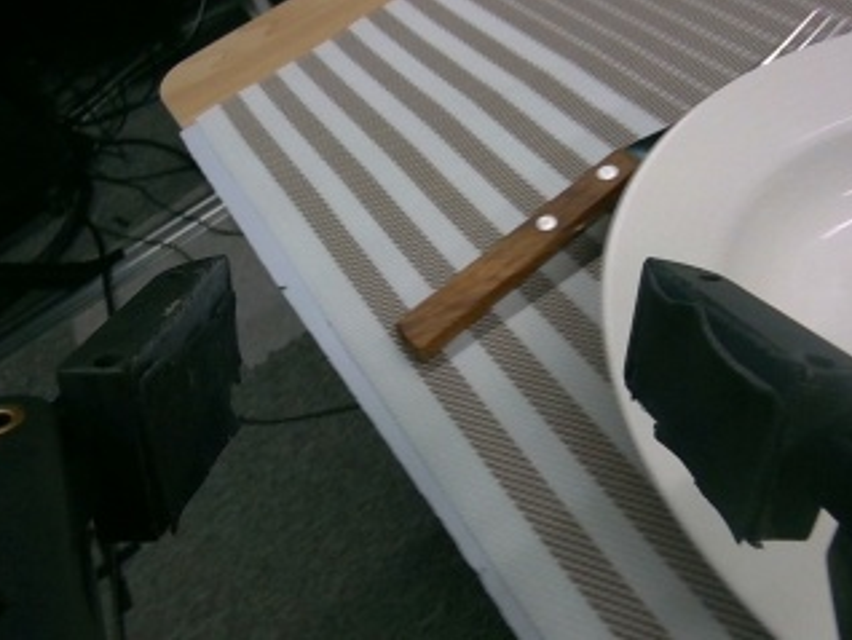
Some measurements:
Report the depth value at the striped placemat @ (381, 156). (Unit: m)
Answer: The camera is 0.251 metres from the striped placemat @ (381, 156).
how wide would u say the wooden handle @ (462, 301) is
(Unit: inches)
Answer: Looks like 0.6 inches.
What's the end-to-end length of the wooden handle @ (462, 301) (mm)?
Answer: I'd guess 97 millimetres.
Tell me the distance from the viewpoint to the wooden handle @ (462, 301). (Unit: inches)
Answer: About 7.5 inches.
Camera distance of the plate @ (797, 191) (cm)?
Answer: About 17.5 centimetres.
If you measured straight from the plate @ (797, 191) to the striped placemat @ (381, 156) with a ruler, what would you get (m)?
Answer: 0.152 metres or so.
